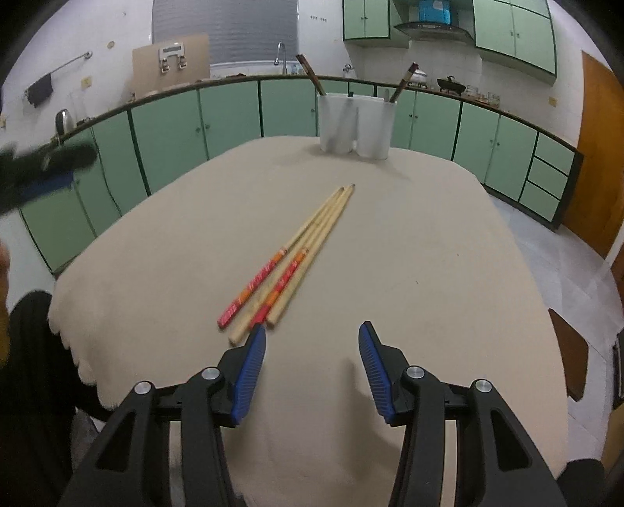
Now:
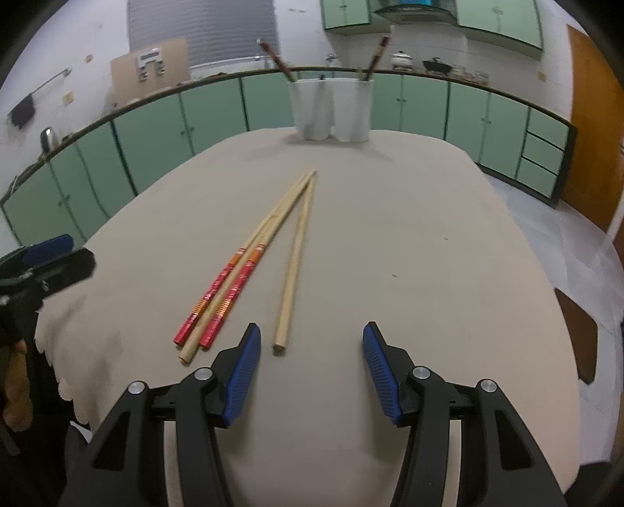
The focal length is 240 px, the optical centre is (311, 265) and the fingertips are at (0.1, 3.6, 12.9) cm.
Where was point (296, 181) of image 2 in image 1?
[332, 194]
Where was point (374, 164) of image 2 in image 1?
[393, 182]
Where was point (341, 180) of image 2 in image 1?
[366, 195]
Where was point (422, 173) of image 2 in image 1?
[439, 196]
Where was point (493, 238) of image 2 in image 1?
[498, 258]
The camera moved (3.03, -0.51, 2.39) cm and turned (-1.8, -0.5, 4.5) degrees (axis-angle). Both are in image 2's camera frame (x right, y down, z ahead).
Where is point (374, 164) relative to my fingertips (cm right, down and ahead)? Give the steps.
Same point in image 1: (393, 182)
Lens distortion: too large to triangulate
Depth by eye ≈ 31.0 cm
Right of the camera ≈ 8.9 cm
Down from the camera ≈ -14.3 cm
Offset = (right, down, depth) - fingertips = (8.9, -14.3, 31.0) - (0.1, 3.6, 12.9) = (8.8, -17.9, 18.1) cm
Between the fingers? no
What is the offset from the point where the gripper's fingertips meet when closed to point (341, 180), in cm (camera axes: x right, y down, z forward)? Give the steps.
Same point in image 1: (366, 195)
Lens distortion: small
With the camera's turn undone = (366, 195) rotated by (1.8, 0.5, -4.5) degrees = (363, 182)
Disparity in x = 363 - 341 = 22 px
Pixels from centre = 363 - 311 = 52 px
Depth = (focal length · move right - pixels from centre · move ahead) / disparity = (240 · 3.03 - 52 · 2.39) / 22 = (727.2 - 124.28) / 22 = 602.92 / 22 = 27.4 cm
Right of the camera ≈ 3.5 cm
Down from the camera ≈ -10.2 cm
Offset = (right, down, depth) - fingertips = (3.5, -10.2, 27.4) - (0.1, 3.6, 12.9) = (3.4, -13.8, 14.5) cm
Between the fingers? no
